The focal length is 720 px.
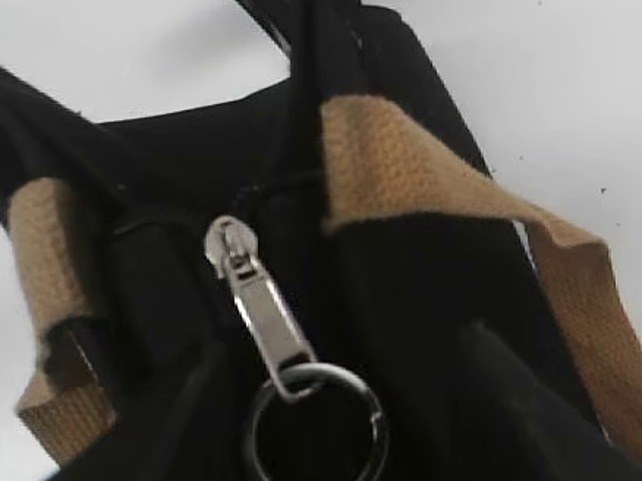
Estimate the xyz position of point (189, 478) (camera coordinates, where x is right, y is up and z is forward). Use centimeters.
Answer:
(-1.7, -3.0, 9.3)

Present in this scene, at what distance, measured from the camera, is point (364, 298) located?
0.385 feet

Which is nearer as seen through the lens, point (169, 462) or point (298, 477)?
point (169, 462)

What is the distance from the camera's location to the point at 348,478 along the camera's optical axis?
117mm

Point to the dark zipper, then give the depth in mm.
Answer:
(270, 317), 115 mm

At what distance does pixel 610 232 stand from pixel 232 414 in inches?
9.01

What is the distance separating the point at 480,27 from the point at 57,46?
7.64 inches

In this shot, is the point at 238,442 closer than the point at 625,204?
Yes

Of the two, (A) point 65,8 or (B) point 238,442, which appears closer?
(B) point 238,442

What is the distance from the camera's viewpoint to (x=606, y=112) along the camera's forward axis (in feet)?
1.00

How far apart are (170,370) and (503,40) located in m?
0.26

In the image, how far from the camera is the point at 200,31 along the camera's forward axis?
334mm

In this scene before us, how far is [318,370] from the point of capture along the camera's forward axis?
0.11 metres

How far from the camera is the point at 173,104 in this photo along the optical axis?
0.33 meters

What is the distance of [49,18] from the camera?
13.56 inches

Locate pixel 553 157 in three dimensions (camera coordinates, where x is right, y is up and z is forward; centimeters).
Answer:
(10.0, 3.6, 30.6)

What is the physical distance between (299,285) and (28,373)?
0.809 feet

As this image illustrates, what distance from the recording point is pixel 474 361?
0.343 ft
